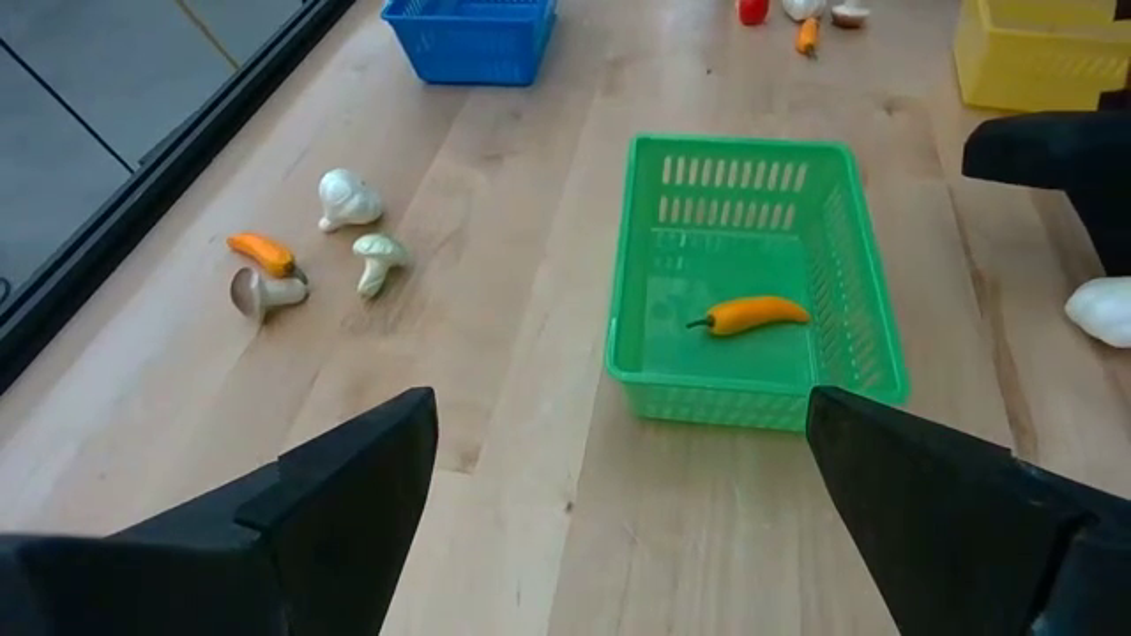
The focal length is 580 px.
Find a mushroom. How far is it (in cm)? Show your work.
Location: (382, 253)
Edge pixels: (354, 242), (384, 274)
Span in the image = sqrt((384 - 354)^2 + (274 - 242)^2) = 44 px
True span: about 2.3 cm
Distance = focal length * true span / span in the image = 580 * 2.3 / 44 = 30.3 cm
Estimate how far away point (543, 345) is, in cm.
29.5
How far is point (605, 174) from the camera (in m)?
0.372
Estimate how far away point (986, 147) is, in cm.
26.4
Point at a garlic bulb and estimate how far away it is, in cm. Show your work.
Location: (1098, 308)
Edge pixels: (1098, 280), (1098, 338)
Span in the image = 338 - 280 = 58 px
True span: about 2.8 cm
Distance = focal length * true span / span in the image = 580 * 2.8 / 58 = 28.0 cm
